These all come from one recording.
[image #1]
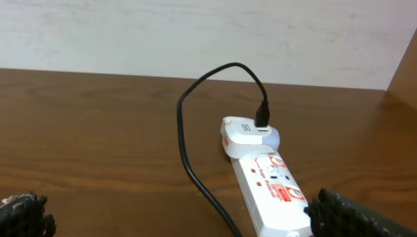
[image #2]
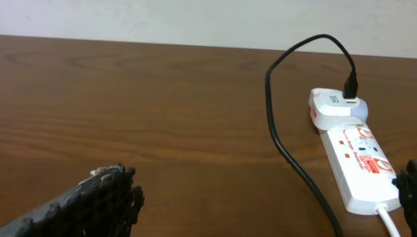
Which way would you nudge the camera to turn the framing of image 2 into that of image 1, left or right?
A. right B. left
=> A. right
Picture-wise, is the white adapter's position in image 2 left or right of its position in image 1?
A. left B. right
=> B. right
